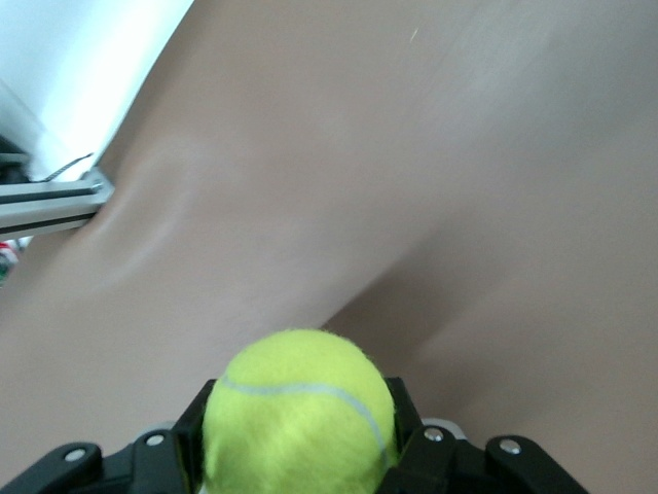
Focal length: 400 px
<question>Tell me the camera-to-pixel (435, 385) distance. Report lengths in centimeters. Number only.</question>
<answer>41.5</answer>
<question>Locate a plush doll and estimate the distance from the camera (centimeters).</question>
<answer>Not visible</answer>
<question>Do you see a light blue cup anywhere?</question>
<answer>No</answer>
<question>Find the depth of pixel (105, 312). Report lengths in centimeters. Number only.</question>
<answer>49.4</answer>
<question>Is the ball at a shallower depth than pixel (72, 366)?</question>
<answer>Yes</answer>
